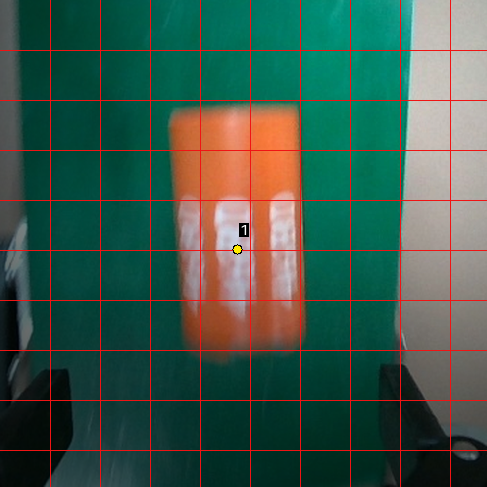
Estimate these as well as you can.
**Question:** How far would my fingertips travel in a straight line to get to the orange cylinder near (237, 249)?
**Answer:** 4.1 cm

